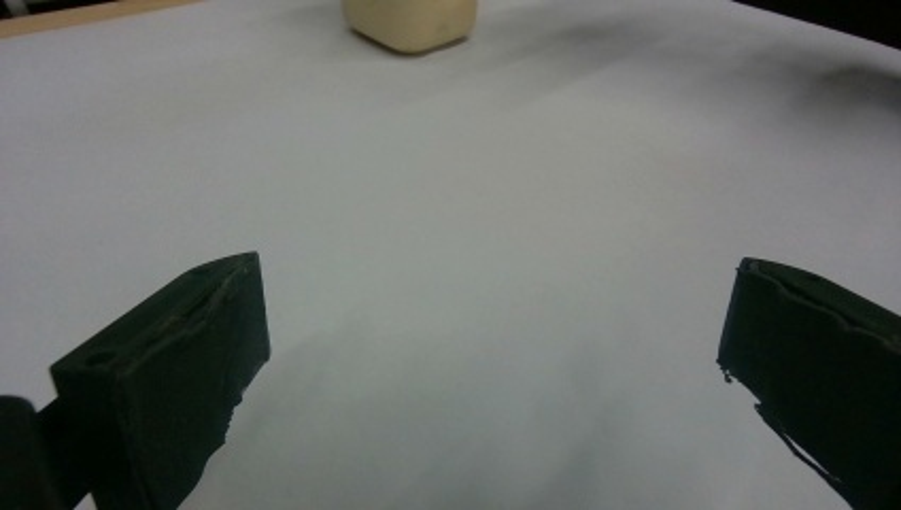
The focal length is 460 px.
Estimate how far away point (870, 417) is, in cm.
6.3
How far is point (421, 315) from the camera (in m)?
0.177
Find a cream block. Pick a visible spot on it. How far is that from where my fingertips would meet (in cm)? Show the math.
Where the fingertips would meet: at (489, 286), depth ≈ 11.4 cm
Cream block: at (415, 26), depth ≈ 31.5 cm
Forward = object depth − fingertip depth = 31.5 − 11.4 = 20.1 cm
Right of the fingertips ≈ -3.4 cm
Down from the fingertips ≈ -16.5 cm
Distance = √(forward² + right² + down²) = √(20.1² + (-3.4)² + (-16.5)²) = 26.2 cm
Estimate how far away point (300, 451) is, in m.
0.138
